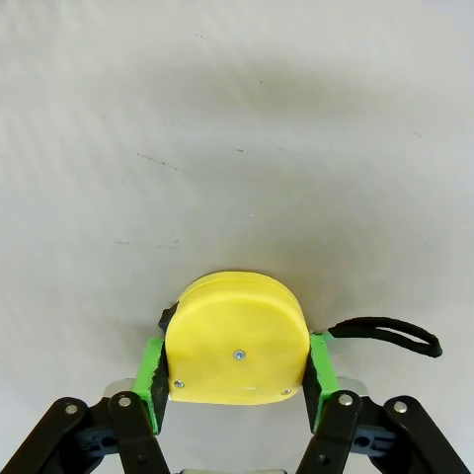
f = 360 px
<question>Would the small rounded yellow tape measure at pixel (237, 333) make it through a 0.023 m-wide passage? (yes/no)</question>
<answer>no</answer>
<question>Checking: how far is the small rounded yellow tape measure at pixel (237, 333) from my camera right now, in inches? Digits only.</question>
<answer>4.8</answer>
